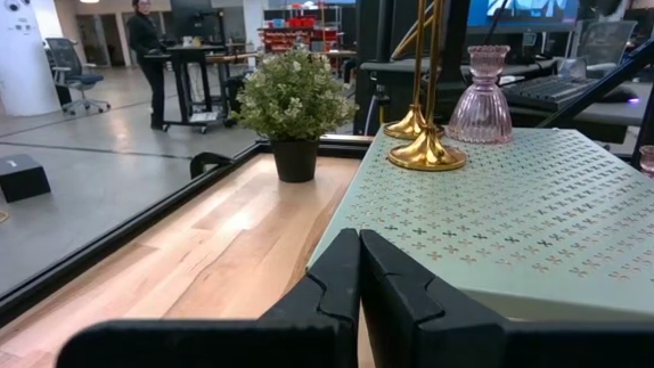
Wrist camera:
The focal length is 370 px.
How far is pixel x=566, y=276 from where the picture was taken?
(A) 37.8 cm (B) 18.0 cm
(B)

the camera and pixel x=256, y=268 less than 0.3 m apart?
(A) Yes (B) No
(B)

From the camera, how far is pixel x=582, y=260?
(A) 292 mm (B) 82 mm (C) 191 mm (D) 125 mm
(C)

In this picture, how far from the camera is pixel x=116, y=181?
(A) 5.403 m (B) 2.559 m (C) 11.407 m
(B)

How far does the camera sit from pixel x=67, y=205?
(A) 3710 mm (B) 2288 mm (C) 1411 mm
(B)

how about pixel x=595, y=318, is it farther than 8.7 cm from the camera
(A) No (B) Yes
(B)

